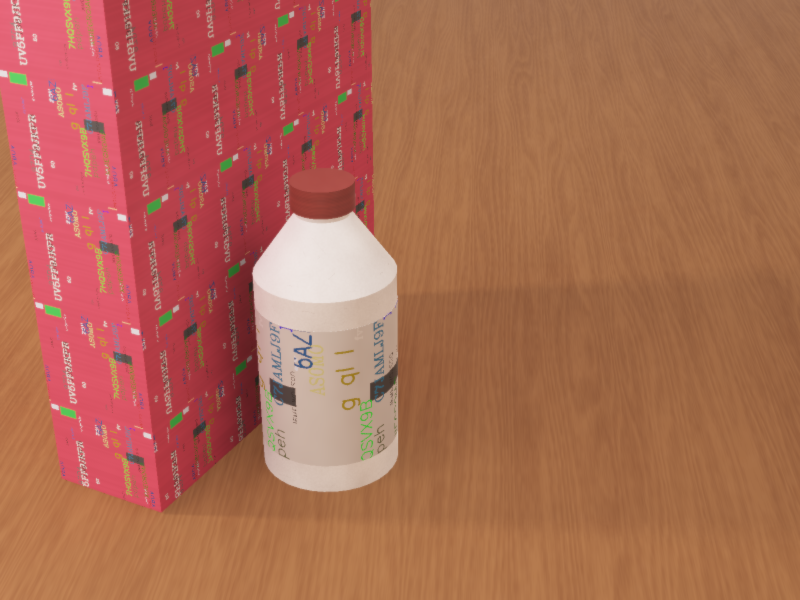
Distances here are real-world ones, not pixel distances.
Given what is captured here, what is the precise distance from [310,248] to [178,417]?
0.104 metres

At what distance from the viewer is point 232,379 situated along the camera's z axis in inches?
24.45

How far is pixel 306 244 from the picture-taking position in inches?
22.08

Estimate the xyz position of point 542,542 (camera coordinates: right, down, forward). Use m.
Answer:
(0.065, 0.111, 0.569)

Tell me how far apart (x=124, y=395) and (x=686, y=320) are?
357mm

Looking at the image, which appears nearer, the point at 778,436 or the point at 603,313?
the point at 778,436

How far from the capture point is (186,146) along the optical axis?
0.545 meters

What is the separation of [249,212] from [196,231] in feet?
0.142

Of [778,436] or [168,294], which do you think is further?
[778,436]

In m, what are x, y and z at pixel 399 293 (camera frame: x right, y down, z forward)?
(0.000, -0.004, 0.790)

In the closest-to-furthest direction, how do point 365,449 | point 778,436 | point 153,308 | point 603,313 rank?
1. point 153,308
2. point 365,449
3. point 778,436
4. point 603,313

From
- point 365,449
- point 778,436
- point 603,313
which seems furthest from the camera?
point 603,313

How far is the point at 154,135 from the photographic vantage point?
52.3 cm

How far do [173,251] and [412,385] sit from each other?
188mm

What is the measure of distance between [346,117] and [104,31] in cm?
20.6

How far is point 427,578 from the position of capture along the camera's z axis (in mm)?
547

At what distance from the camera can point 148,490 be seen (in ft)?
1.922

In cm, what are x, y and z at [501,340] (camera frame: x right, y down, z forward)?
(6.0, 2.4, 73.6)

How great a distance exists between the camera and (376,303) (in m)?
0.568

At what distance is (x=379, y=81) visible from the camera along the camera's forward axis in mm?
1181

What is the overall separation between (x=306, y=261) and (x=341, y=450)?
9.6 centimetres

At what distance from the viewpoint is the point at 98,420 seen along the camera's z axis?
58.1 cm

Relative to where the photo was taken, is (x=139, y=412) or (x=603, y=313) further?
(x=603, y=313)
